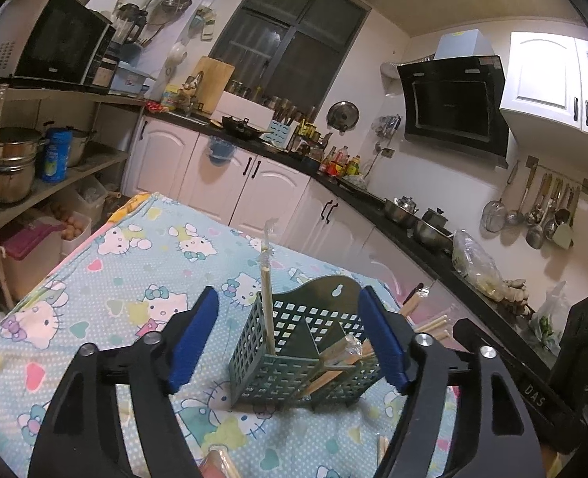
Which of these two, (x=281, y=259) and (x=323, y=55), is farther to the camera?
(x=323, y=55)

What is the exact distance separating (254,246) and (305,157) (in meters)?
1.42

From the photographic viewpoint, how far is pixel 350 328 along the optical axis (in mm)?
299

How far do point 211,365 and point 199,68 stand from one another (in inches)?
81.67

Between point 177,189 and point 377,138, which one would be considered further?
point 377,138

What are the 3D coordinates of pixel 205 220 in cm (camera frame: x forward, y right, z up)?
(59.3, -22.6, 4.8)

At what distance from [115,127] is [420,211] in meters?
2.04

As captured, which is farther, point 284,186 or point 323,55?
point 323,55

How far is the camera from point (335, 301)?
270mm

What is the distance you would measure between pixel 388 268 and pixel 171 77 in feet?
6.81

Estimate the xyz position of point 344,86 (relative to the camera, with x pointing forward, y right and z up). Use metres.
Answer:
(1.900, 0.477, 1.405)

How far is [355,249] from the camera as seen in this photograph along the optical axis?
1.04m

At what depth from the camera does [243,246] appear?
1.848 feet

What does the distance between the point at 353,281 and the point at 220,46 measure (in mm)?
2290

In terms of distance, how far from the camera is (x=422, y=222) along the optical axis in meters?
0.76

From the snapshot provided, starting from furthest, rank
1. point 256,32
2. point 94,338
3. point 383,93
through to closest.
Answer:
point 383,93, point 256,32, point 94,338

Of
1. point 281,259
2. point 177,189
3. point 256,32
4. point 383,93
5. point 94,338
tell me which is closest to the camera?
point 94,338

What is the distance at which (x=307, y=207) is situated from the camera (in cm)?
158.7

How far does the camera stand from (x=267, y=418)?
0.22 metres

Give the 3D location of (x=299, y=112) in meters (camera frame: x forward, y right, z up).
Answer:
(1.965, 0.054, 1.131)

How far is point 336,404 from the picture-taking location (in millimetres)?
268

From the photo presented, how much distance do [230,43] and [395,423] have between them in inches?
100.82

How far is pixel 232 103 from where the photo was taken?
1.76m
